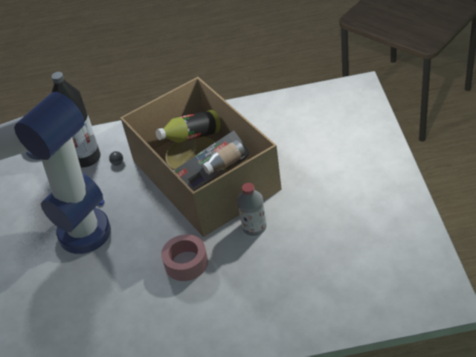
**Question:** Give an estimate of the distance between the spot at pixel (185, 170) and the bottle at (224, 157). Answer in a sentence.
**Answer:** Going straight from the spot at pixel (185, 170) to the bottle at (224, 157) covers 0.11 m.

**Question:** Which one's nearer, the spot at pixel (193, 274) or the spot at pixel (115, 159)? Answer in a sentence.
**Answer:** The nearer to the camera, of the spot at pixel (193, 274) and the spot at pixel (115, 159), is the spot at pixel (193, 274).

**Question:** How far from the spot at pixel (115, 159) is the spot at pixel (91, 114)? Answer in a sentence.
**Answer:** A straight line from the spot at pixel (91, 114) to the spot at pixel (115, 159) would be 1.46 m long.

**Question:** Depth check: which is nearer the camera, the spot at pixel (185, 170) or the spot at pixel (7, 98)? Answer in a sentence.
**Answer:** Between the spot at pixel (185, 170) and the spot at pixel (7, 98), the one closer to the camera is the spot at pixel (185, 170).

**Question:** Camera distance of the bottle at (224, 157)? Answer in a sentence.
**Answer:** In camera coordinates, the bottle at (224, 157) has a depth of 2.10 m.

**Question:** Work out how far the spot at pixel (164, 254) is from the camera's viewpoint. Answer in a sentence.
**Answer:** The distance between the lens and the spot at pixel (164, 254) is 2.03 m.

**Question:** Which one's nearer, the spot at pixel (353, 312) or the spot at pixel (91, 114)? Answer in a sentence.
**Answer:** Between the spot at pixel (353, 312) and the spot at pixel (91, 114), the one that comes first in depth is the spot at pixel (353, 312).

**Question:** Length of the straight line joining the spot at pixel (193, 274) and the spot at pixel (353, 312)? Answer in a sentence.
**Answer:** The vector from the spot at pixel (193, 274) to the spot at pixel (353, 312) has a length of 0.41 m.

